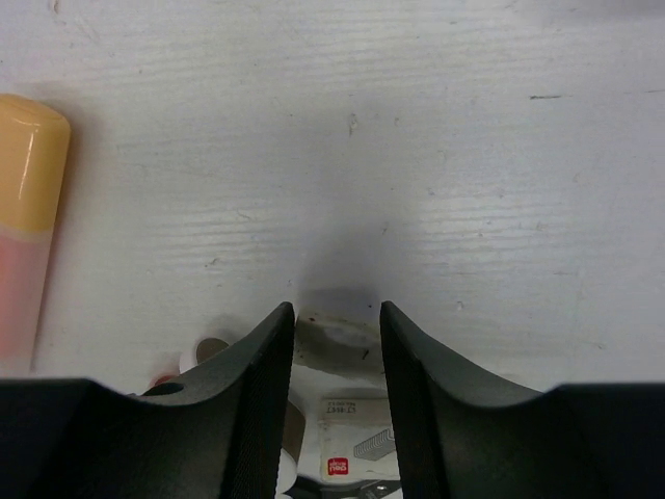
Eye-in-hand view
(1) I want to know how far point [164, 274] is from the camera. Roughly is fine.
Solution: It's 157 mm away.
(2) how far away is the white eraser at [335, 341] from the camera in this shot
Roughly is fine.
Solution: Somewhere near 149 mm.
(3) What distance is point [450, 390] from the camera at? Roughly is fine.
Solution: Roughly 73 mm.
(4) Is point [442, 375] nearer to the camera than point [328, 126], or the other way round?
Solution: That's point [442, 375].
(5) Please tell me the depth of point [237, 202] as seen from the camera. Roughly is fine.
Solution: About 147 mm.
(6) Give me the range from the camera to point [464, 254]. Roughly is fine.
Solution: Close to 150 mm.
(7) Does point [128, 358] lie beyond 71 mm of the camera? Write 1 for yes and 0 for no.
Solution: 1
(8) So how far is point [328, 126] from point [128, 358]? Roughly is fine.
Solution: ~126 mm
